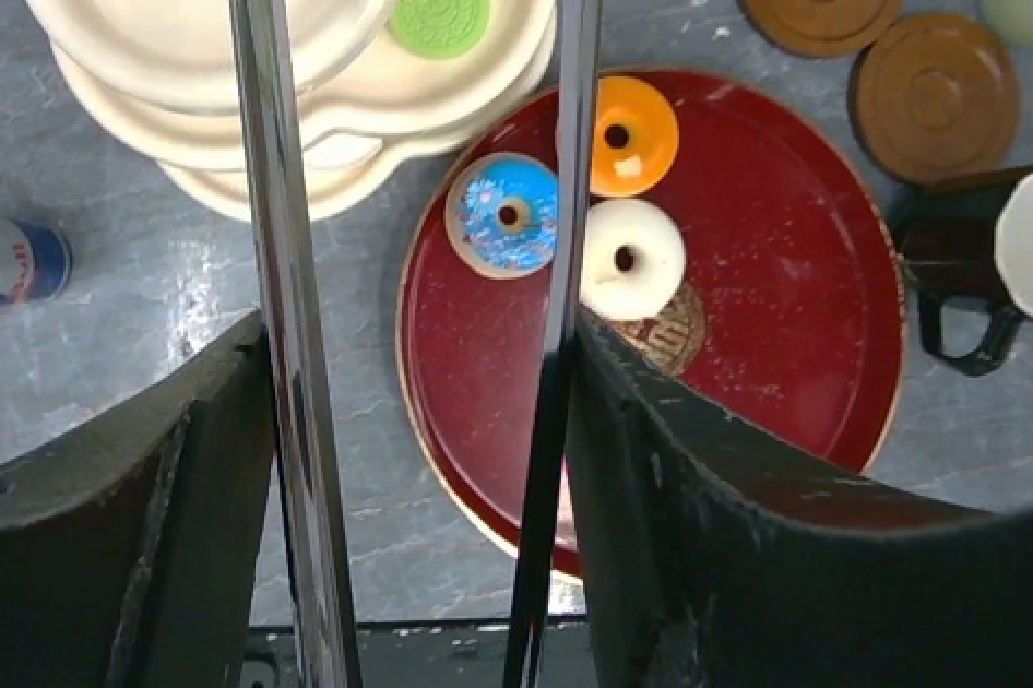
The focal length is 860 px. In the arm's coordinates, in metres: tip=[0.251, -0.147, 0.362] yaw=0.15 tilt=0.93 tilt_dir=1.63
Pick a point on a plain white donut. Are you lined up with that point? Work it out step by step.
Plain white donut: at (627, 223)
Going straight down, the gripper lands at: (353, 291)
Gap right in the picture ≈ 0.151 m
Gap up in the picture ≈ 0.037 m
Picture right, in the arm's axes = (cos(yaw), sin(yaw)) = (cos(0.15), sin(0.15)) = (0.989, 0.149)
Picture up, in the arm's axes = (-sin(yaw), cos(yaw)) = (-0.149, 0.989)
Move = gap right × picture right + gap up × picture up = 0.151 × (0.989, 0.149) + 0.037 × (-0.149, 0.989) = (0.144, 0.059) m
New position = tip + move = (0.251, -0.147) + (0.144, 0.059) = (0.395, -0.088) m
Length of the move = √(0.144² + 0.059²) = 0.156 m
Lined up (within 0.02 m)? 0.156 ≥ 0.02, so no
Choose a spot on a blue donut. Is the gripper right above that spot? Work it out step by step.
Blue donut: at (496, 184)
Going straight down, the gripper lands at: (353, 291)
Gap right in the picture ≈ 0.077 m
Gap up in the picture ≈ 0.058 m
Picture right, in the arm's axes = (cos(yaw), sin(yaw)) = (cos(0.15), sin(0.15)) = (0.989, 0.149)
Picture up, in the arm's axes = (-sin(yaw), cos(yaw)) = (-0.149, 0.989)
Move = gap right × picture right + gap up × picture up = 0.077 × (0.989, 0.149) + 0.058 × (-0.149, 0.989) = (0.068, 0.069) m
New position = tip + move = (0.251, -0.147) + (0.068, 0.069) = (0.319, -0.078) m
Length of the move = √(0.068² + 0.069²) = 0.097 m
Lined up (within 0.02 m)? 0.097 ≥ 0.02, so no
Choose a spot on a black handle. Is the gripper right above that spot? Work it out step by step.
Black handle: at (992, 350)
Going straight down, the gripper lands at: (353, 291)
Gap right in the picture ≈ 0.319 m
Gap up in the picture ≈ -0.031 m
Picture right, in the arm's axes = (cos(yaw), sin(yaw)) = (cos(0.15), sin(0.15)) = (0.989, 0.149)
Picture up, in the arm's axes = (-sin(yaw), cos(yaw)) = (-0.149, 0.989)
Move = gap right × picture right + gap up × picture up = 0.319 × (0.989, 0.149) + (-0.031) × (-0.149, 0.989) = (0.320, 0.017) m
New position = tip + move = (0.251, -0.147) + (0.320, 0.017) = (0.571, -0.130) m
Length of the move = √(0.320² + 0.017²) = 0.320 m
Lined up (within 0.02 m)? 0.320 ≥ 0.02, so no
